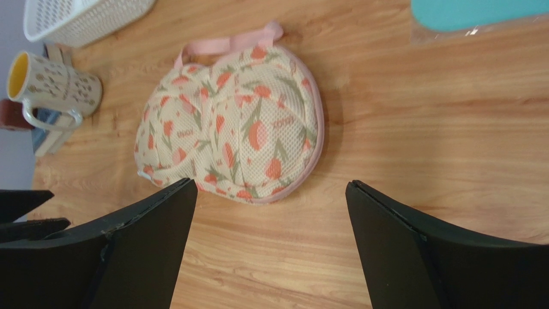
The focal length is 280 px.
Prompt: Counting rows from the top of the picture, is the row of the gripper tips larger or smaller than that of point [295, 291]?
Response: The row number is smaller for the gripper tips.

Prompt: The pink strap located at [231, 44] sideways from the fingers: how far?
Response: 2.1 in left to line up with the pink strap located at [231, 44].

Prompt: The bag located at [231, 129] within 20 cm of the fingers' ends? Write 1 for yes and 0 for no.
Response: 1

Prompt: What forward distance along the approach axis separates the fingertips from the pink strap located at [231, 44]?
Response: Around 10.8 in to go.

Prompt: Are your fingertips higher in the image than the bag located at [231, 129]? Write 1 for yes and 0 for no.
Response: 0.

